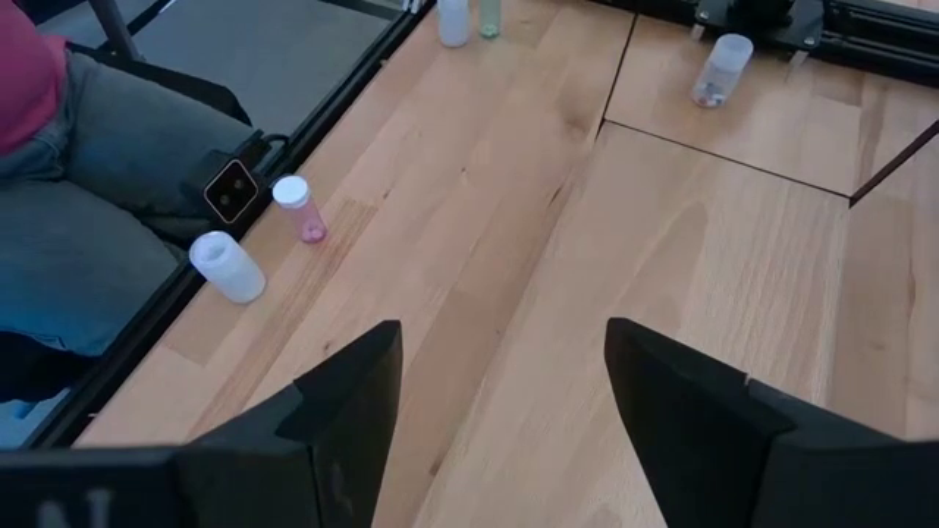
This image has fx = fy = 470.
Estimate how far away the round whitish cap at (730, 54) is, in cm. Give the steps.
True span ≈ 3.6 cm
Edge pixels: (724, 70), (739, 35)
Span in pixels = √((739 - 724)² + (70 - 35)²) = 38 px
Depth = focal length × true span / span in pixels = 470 × 3.6 / 38 = 44.5 cm
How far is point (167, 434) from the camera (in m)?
0.332
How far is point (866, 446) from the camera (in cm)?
4.9
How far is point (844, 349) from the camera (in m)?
0.349
